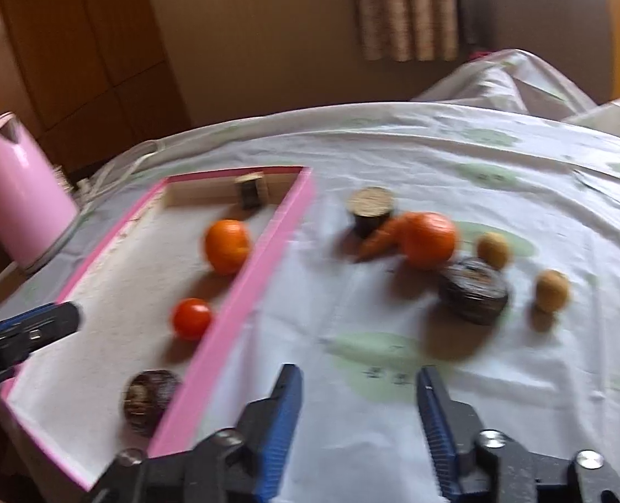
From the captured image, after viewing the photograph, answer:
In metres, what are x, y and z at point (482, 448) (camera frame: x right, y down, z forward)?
(0.039, 0.046, 0.062)

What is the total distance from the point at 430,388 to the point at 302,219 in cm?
21.7

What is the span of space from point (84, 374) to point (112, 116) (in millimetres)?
1437

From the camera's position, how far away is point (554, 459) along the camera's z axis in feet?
0.183

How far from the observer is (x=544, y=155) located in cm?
28.8

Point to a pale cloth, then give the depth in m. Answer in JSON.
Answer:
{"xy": [609, 341], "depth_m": 0.136}

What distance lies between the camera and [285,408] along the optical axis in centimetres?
9.5

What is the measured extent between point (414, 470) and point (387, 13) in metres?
1.102

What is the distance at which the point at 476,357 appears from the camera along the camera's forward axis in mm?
159

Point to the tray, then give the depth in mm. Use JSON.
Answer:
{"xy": [250, 274], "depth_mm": 216}

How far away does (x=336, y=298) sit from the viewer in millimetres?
217

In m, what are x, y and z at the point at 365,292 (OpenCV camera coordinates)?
(0.036, 0.026, 0.216)

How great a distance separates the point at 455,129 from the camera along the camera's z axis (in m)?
0.362

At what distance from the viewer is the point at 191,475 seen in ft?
0.198

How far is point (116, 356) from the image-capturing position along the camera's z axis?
218 mm

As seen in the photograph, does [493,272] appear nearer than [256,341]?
Yes

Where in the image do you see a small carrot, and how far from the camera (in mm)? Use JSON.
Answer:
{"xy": [380, 241], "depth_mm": 236}

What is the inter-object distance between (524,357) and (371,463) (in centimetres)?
9.9

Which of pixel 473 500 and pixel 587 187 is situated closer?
pixel 473 500

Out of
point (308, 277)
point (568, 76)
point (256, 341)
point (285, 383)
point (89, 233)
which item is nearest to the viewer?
point (285, 383)
